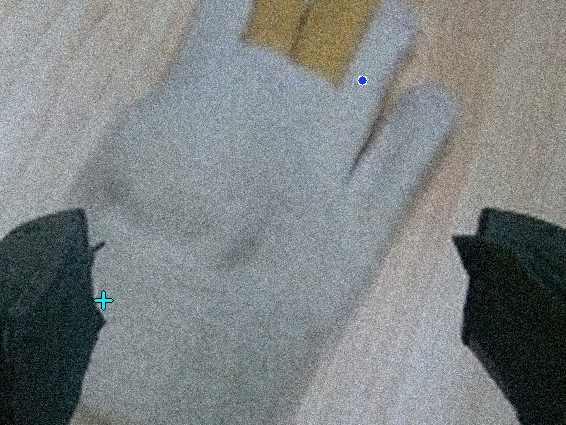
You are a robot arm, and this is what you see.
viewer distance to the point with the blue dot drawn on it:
0.23 metres
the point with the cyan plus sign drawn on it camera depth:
0.17 metres
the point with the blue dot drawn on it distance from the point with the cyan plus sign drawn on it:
0.12 metres
